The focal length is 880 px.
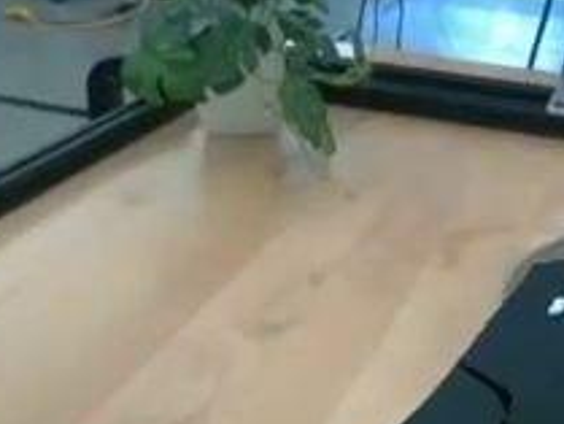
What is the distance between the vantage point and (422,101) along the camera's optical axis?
0.722 metres

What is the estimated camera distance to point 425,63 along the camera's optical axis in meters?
0.820

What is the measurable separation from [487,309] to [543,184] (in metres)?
0.168

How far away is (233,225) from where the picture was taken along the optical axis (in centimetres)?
56.1

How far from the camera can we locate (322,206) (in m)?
0.580

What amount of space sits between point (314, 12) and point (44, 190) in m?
0.228

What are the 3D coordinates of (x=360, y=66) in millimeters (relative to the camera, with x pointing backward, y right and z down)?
(-695, 63, -116)

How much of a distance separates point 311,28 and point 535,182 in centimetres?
20.5

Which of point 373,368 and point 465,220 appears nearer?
point 373,368

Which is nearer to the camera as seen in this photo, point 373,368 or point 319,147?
point 373,368

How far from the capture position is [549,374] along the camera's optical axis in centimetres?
7.2

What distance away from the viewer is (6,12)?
13.516 feet

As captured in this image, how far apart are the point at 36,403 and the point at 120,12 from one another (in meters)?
3.701

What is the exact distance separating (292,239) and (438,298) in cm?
10.7

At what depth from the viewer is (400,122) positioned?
0.715 m

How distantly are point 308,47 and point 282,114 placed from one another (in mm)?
71

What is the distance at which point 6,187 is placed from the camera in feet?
1.949

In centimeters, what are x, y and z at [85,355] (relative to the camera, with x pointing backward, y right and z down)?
(-45.0, -8.8, 6.6)

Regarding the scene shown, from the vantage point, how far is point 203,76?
0.625 m

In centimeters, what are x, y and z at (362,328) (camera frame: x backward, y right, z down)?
(-45.7, 4.3, 5.9)
